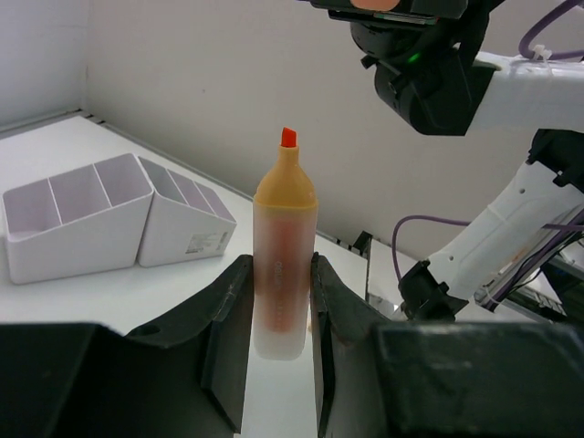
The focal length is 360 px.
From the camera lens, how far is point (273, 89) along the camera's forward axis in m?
0.73

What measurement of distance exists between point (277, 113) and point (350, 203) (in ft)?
0.84

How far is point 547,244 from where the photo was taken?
2.348 ft

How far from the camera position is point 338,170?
78.8cm

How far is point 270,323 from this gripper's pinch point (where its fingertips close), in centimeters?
2.7

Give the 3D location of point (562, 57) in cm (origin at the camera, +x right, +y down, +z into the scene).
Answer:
(23.5, -14.5, 31.0)

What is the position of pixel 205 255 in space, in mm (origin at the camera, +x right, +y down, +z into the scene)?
(-143, 52, 574)

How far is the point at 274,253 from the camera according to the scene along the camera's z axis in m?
0.14

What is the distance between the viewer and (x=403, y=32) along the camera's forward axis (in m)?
0.23

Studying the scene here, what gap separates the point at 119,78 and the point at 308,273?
0.82 metres

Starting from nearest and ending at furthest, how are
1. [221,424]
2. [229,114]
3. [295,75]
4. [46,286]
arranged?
[221,424], [46,286], [295,75], [229,114]

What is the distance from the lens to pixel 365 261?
0.78 metres

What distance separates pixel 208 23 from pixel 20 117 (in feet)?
1.35

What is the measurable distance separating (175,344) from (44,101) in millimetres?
883

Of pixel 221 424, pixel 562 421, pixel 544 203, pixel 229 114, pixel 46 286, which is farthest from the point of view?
pixel 229 114

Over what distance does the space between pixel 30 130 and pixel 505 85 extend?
77.0 cm

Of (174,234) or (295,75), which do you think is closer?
(174,234)

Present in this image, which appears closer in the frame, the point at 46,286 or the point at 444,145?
the point at 46,286

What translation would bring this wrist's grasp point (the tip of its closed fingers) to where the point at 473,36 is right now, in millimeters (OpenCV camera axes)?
(130, -146, 96)

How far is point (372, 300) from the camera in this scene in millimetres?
663

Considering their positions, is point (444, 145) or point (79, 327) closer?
point (79, 327)

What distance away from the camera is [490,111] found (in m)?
0.28

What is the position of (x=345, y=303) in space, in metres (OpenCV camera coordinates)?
(0.013, 0.021, 0.092)

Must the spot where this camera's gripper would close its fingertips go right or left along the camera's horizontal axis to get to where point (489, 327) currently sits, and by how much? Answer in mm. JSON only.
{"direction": "right", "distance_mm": 25}

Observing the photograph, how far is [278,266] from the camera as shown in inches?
5.47

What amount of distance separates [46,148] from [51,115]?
6.56 inches

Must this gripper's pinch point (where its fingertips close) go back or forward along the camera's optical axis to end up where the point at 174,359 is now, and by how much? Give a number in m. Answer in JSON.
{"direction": "back", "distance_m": 0.098}
